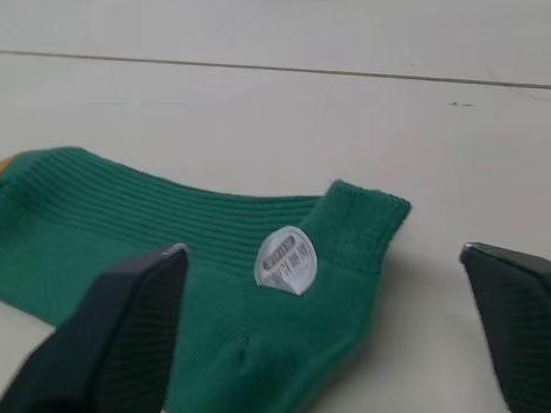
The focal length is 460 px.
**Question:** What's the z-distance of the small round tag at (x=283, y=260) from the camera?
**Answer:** Its depth is about 13.6 centimetres.

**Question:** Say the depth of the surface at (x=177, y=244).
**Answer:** It's about 9.8 centimetres away.

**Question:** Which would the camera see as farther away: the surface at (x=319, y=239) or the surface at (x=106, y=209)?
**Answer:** The surface at (x=106, y=209).

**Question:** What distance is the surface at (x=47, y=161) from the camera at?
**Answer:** Maybe 19.6 centimetres.

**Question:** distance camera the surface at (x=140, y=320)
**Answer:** 7.1 centimetres or so.

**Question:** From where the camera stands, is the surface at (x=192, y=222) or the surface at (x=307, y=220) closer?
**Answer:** The surface at (x=307, y=220) is nearer the lens.

